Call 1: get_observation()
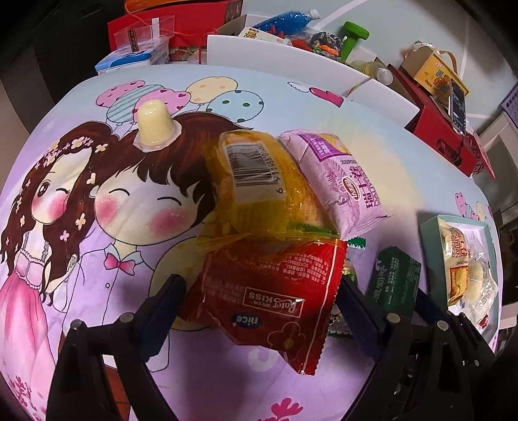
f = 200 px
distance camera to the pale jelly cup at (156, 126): 5.5 inches
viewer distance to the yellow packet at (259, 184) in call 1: 3.5 inches
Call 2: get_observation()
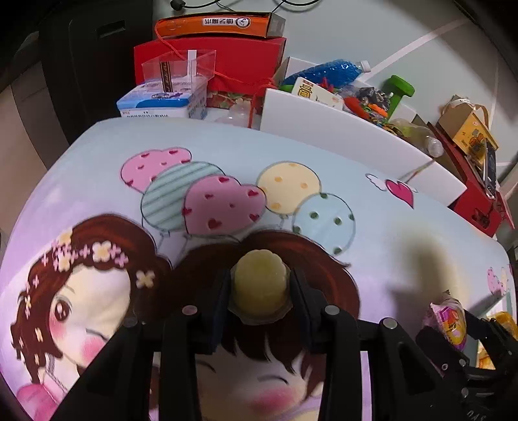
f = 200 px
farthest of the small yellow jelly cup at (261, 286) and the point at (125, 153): the point at (125, 153)
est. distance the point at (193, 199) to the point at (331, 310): 5.0 inches
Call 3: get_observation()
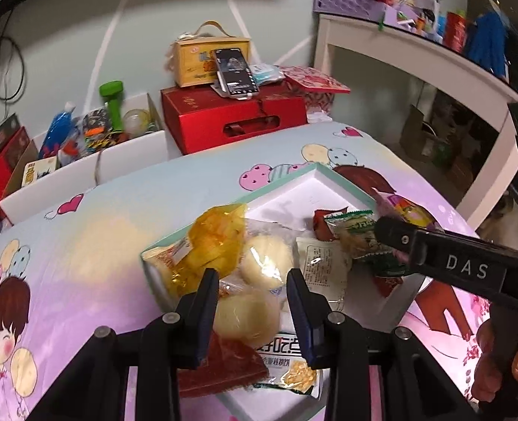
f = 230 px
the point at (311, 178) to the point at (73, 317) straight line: 15.4 inches
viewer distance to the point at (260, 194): 12.2 inches
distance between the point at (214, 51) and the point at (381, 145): 18.3 inches
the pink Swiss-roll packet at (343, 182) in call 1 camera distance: 5.1 inches
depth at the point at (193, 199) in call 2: 6.0 inches
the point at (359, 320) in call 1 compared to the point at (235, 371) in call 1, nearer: the point at (359, 320) in call 1
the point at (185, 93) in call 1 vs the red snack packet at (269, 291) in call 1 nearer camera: the red snack packet at (269, 291) in call 1
